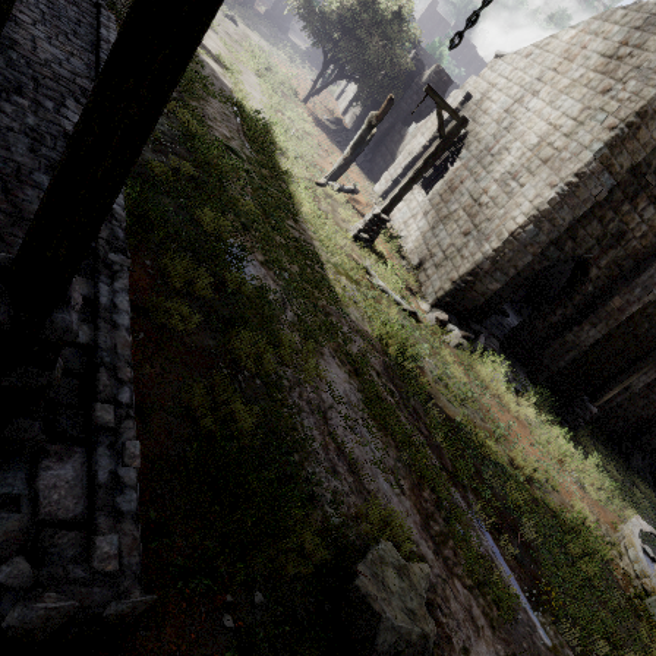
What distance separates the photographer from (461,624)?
5.92 metres

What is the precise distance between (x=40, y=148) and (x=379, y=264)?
365 inches

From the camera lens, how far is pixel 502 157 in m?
16.1

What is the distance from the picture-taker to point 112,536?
11.6ft

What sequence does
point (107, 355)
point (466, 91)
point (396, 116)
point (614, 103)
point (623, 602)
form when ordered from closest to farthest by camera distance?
point (107, 355) → point (623, 602) → point (614, 103) → point (466, 91) → point (396, 116)

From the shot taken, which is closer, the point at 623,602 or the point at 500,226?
the point at 623,602

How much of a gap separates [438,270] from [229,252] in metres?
8.99

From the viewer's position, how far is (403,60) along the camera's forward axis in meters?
26.5

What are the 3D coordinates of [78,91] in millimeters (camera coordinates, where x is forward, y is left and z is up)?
(8075, 3872, 3729)

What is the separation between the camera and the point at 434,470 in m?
8.07

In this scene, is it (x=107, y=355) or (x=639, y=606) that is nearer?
(x=107, y=355)

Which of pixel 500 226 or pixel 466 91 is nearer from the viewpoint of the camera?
pixel 500 226

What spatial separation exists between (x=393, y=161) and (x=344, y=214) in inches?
386

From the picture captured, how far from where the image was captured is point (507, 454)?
10.6 metres

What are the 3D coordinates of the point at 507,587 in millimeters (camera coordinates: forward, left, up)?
(6976, -2845, -4101)

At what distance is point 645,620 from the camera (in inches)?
343

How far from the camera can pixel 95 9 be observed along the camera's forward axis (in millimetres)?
11174

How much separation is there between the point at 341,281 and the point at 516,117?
416 inches

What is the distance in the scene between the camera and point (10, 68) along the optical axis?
24.0 feet

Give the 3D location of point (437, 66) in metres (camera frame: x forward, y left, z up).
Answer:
(23.91, -5.72, 13.38)

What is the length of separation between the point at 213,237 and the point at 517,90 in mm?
14248

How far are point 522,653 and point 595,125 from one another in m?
13.0

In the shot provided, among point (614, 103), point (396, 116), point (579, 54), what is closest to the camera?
point (614, 103)
